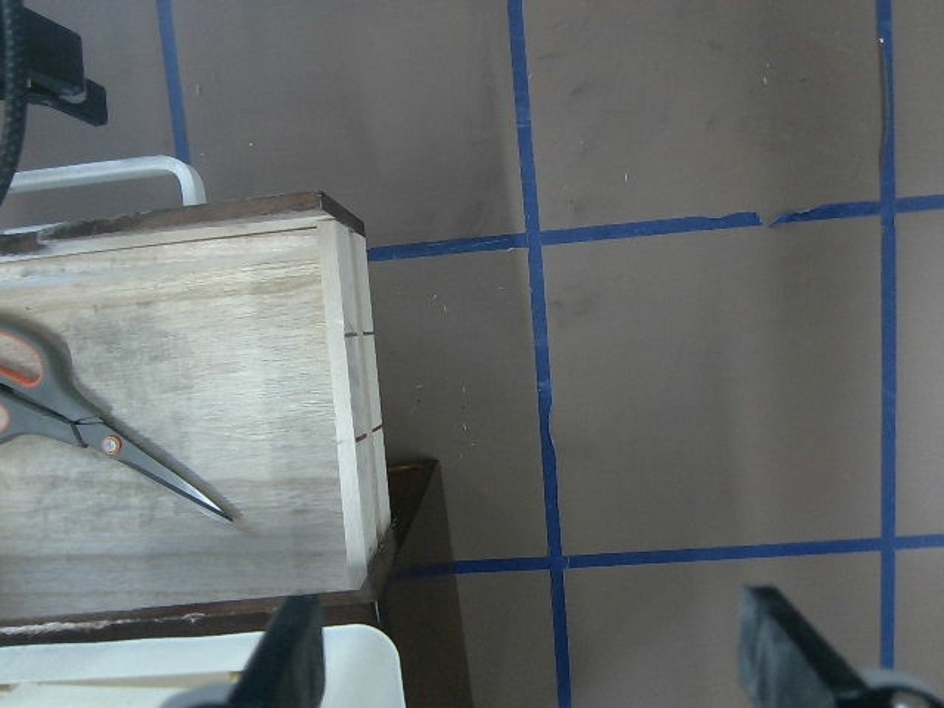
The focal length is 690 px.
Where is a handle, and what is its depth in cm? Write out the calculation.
Position in the image: (50, 390)
Edge pixels: (28, 400), (60, 346)
Span in the image = sqrt((60 - 28)^2 + (400 - 346)^2) = 63 px
True span: about 3.4 cm
Depth = focal length * true span / span in the image = 690 * 3.4 / 63 = 37.2 cm
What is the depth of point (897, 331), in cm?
46.7
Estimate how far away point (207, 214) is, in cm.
32.2
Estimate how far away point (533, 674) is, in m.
0.52
